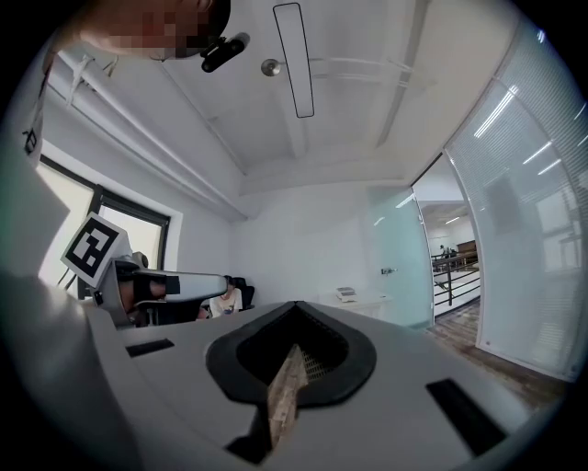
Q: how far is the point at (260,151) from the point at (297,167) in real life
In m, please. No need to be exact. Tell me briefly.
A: They're about 0.8 m apart.
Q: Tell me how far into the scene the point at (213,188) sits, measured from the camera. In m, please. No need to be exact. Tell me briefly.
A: 1.3 m.
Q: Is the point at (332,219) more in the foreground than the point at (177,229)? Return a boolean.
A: False
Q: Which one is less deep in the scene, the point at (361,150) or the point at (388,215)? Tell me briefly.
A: The closer one is the point at (388,215).
